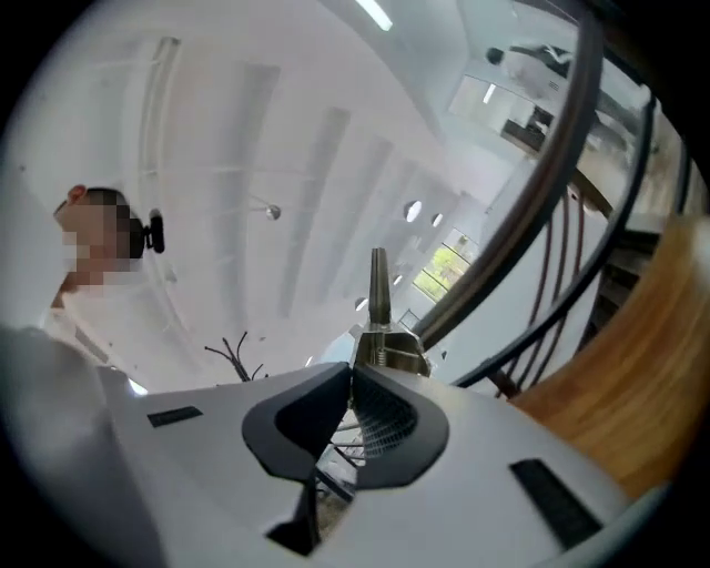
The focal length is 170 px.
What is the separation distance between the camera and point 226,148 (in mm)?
1482

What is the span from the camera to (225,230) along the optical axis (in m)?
2.248

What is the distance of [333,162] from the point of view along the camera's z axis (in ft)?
9.372

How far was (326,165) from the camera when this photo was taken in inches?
110.75

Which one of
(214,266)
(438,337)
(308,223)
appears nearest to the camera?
(438,337)

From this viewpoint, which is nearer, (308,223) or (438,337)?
(438,337)

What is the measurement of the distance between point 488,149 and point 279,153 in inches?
124.19

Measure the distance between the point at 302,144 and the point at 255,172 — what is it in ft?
2.906

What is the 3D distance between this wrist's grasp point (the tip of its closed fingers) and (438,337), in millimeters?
401

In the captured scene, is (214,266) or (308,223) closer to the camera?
(214,266)

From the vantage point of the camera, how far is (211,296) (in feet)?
8.826

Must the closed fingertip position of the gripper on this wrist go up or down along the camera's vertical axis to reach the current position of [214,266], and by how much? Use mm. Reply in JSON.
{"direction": "up", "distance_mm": 343}

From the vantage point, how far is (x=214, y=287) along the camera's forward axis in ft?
8.699

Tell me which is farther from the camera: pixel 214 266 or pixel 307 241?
pixel 307 241

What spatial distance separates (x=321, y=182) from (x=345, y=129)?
1.128 m

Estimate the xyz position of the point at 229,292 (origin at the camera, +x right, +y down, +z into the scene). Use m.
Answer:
(-2.580, 0.184, 2.977)

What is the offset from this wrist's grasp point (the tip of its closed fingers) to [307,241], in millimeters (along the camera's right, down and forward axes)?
(-1095, -1034, 3673)

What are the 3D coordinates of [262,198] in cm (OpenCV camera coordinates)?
(-151.6, -139.6, 237.8)

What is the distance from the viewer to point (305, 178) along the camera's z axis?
270.1cm

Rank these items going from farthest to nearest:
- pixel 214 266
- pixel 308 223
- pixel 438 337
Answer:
pixel 308 223, pixel 214 266, pixel 438 337

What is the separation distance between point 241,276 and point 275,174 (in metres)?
2.038

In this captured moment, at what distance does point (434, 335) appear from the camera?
16.43 inches

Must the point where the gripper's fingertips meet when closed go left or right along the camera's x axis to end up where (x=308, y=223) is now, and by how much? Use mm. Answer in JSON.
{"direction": "left", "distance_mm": 998}

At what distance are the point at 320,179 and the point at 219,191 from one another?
182.1cm

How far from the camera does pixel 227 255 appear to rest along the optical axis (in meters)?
2.533

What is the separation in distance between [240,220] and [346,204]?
95.37 inches

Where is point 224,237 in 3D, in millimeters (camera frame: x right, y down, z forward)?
(-2140, -745, 2309)
